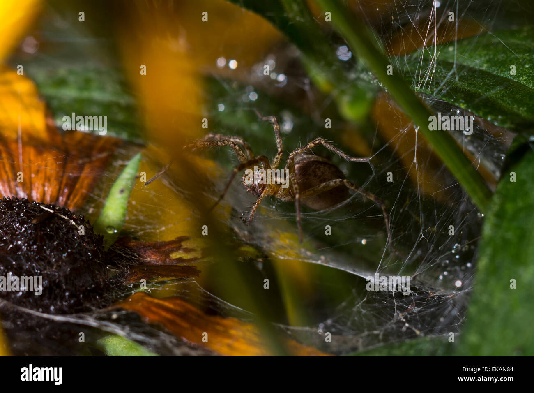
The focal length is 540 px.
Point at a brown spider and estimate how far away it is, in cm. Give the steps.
Location: (300, 168)
Endpoints: (185, 147), (384, 204)
Size in pixels = sqrt((384 - 185)^2 + (204 - 147)^2) = 207 px
Real size ≈ 2.7 cm
Distance = focal length * real size / size in pixels = 540 * 2.7 / 207 = 7.0 cm
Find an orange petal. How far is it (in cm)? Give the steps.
Location: (208, 324)
Endpoints: (117, 303), (327, 355)
Size in pixels = sqrt((327 - 117)^2 + (355 - 303)^2) = 216 px
Real size ≈ 2.2 cm
Distance = focal length * real size / size in pixels = 540 * 2.2 / 216 = 5.5 cm
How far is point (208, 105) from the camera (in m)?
0.084
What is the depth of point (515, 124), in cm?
5.2
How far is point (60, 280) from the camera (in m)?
0.054
